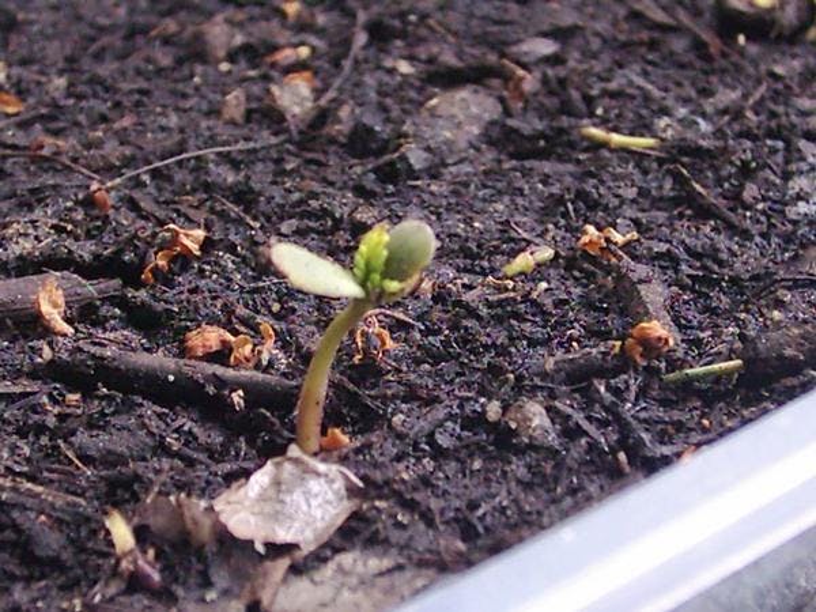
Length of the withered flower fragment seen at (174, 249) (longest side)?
About 12 mm
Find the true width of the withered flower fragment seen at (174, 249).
About 6 mm
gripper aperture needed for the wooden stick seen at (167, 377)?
About 6 mm
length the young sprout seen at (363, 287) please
About 33 mm
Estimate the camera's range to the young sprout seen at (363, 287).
About 239 mm
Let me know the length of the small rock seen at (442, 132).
About 24 mm
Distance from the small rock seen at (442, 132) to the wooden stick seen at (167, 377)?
About 80 mm
